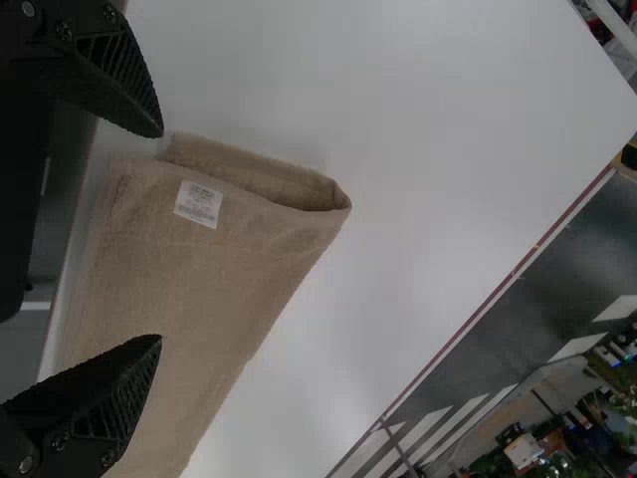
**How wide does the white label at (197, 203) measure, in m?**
About 0.029 m.

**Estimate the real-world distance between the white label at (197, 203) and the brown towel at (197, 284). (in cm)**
About 7.3 cm.

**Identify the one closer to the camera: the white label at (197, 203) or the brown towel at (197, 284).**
The white label.

